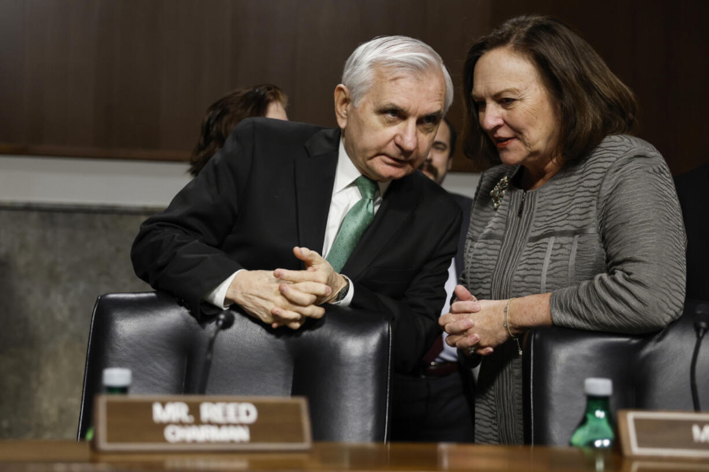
Is the plastic water bottle at 113,386 nearer to the camera than the gold bracelet, or the other way round? Tell me briefly. That would be the plastic water bottle.
